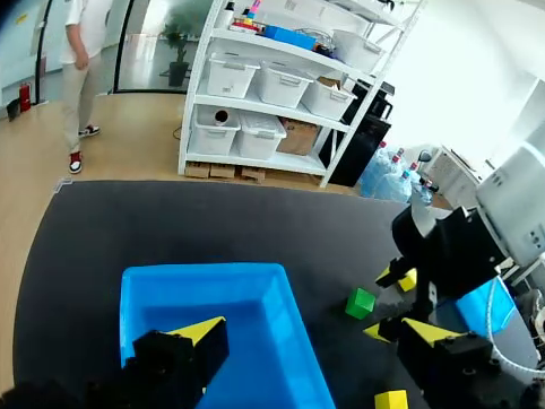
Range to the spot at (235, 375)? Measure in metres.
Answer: Approx. 0.205 metres
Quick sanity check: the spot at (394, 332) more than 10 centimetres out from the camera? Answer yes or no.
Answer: Yes
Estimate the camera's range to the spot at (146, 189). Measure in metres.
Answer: Approx. 0.368 metres
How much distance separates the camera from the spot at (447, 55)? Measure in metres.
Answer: Approx. 1.667 metres
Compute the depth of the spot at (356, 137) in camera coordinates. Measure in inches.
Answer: Approx. 66.3 inches
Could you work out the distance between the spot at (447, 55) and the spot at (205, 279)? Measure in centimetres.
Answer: Approx. 291.6 centimetres
